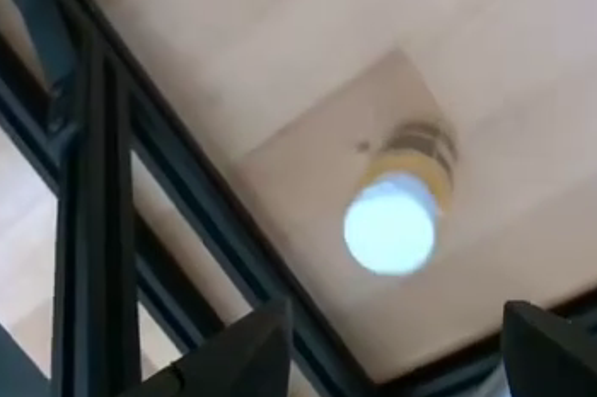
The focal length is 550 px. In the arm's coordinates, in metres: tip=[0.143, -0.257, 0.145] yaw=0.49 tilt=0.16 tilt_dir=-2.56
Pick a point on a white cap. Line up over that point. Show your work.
White cap: pixel (391, 218)
Where the gripper would land: (411, 223)
Offset right in the picture ≈ -0.006 m
Offset up in the picture ≈ 0.001 m
Picture right, in the arm's axes = (cos(yaw), sin(yaw)) = (cos(0.49), sin(0.49)) = (0.882, 0.471)
Picture up, in the arm's axes = (-sin(yaw), cos(yaw)) = (-0.471, 0.882)
Move = offset right * picture right + offset up * picture up = -0.006 * (0.882, 0.471) + 0.001 * (-0.471, 0.882) = (-0.006, -0.002) m
New position = tip + move = (0.143, -0.257) + (-0.006, -0.002) = (0.137, -0.259) m
Length of the move = sqrt((-0.006)^2 + (-0.002)^2) = 0.006 m
Lined up to begin with (within 0.02 m)? 0.006 < 0.02, so yes
